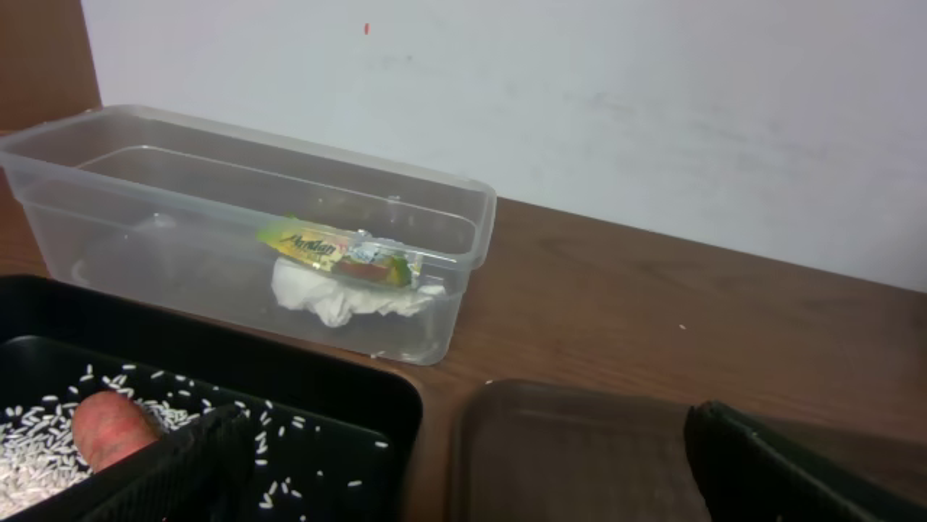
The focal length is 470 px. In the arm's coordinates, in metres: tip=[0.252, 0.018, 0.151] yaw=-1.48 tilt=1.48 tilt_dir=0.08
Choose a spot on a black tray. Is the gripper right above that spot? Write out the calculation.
Black tray: pixel (73, 328)
Going straight down, the gripper lands: below the picture
Offset right in the picture ≈ -0.212 m
Offset up in the picture ≈ 0.153 m
Picture right, in the arm's axes = (cos(yaw), sin(yaw)) = (cos(-1.48), sin(-1.48)) = (0.091, -0.996)
Picture up, in the arm's axes = (-sin(yaw), cos(yaw)) = (0.996, 0.091)
Move = offset right × picture right + offset up × picture up = -0.212 × (0.091, -0.996) + 0.153 × (0.996, 0.091) = (0.133, 0.225) m
Goal = tip + move = (0.252, 0.018) + (0.133, 0.225) = (0.385, 0.243) m
Distance to move = √(0.133² + 0.225²) = 0.261 m
Lined up (within 0.02 m)? 0.261 ≥ 0.02, so no
